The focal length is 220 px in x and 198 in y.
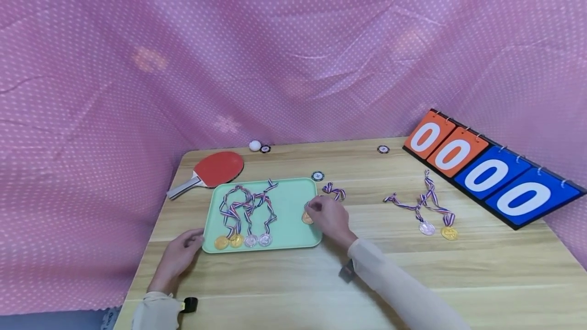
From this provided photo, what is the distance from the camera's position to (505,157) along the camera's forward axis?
0.508 metres

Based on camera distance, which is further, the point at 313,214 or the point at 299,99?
the point at 299,99

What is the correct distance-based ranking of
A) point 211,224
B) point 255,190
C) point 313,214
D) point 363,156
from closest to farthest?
point 313,214 → point 211,224 → point 255,190 → point 363,156

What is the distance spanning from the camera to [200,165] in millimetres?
737

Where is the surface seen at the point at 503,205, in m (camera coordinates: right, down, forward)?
(0.504, 0.108, 0.539)

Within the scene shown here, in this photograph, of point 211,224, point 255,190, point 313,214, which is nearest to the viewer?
point 313,214

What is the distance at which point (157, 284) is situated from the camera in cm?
44.0

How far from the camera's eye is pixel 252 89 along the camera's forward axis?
0.583m

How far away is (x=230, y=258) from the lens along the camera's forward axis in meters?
0.549

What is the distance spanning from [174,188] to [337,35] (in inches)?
25.13

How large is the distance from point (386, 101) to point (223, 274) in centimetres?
66.0

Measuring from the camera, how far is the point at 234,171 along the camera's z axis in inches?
27.69

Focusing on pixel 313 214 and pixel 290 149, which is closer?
pixel 313 214

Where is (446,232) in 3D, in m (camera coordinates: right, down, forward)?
(0.367, 0.183, 0.543)

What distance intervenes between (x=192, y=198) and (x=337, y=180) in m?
0.436

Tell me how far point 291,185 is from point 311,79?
327 millimetres

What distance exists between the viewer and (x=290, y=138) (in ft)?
2.504

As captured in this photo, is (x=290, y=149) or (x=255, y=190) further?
(x=290, y=149)

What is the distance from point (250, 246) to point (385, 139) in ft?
1.890

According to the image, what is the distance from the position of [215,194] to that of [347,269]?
1.387 ft

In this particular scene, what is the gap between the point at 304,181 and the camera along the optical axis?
666 mm

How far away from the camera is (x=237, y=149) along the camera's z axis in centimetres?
78.8

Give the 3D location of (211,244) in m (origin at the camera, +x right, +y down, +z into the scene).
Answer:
(-0.219, 0.224, 0.562)
